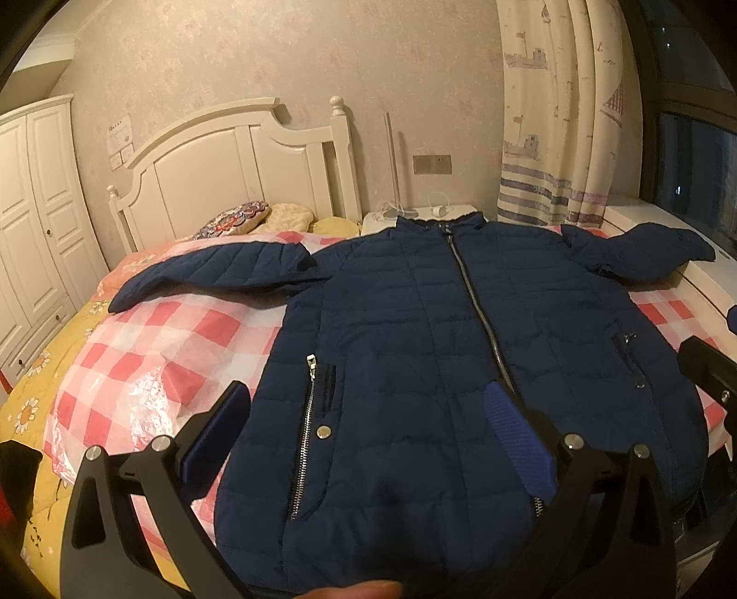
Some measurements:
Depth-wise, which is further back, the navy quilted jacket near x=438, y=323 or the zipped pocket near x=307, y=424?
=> the navy quilted jacket
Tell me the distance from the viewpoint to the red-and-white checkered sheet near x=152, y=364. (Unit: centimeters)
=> 28.9 centimeters
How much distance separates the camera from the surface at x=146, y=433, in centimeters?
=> 22.0 centimeters
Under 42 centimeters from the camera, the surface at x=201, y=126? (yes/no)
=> no
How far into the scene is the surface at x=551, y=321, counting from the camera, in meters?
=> 0.290 meters
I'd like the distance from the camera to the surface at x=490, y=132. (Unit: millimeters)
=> 1051 millimeters
